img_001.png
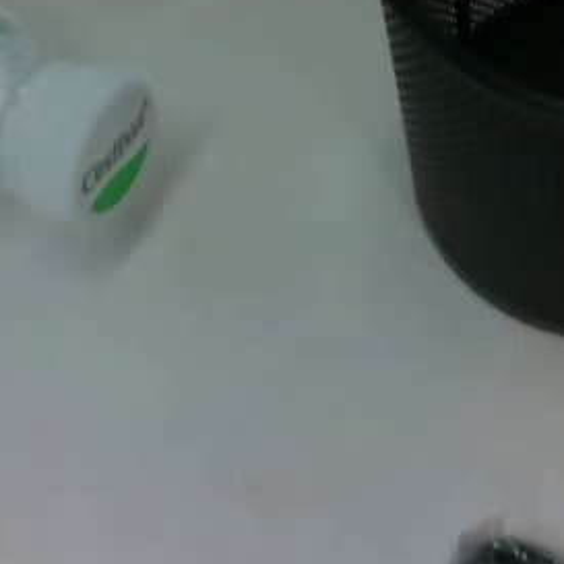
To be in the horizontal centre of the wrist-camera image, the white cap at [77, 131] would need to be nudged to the right.
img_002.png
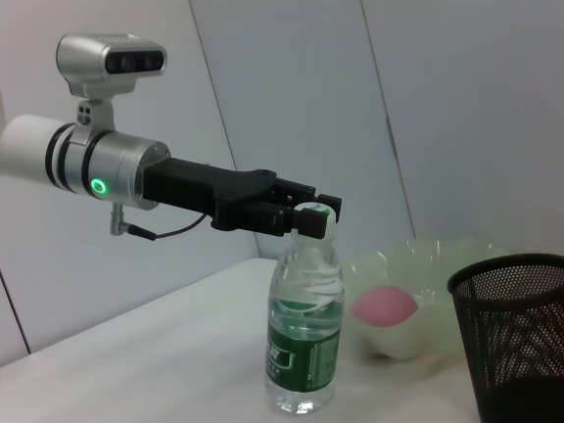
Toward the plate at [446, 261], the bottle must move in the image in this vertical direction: up.
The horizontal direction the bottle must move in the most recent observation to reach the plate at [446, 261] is right.
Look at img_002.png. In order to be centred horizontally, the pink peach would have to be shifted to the left.
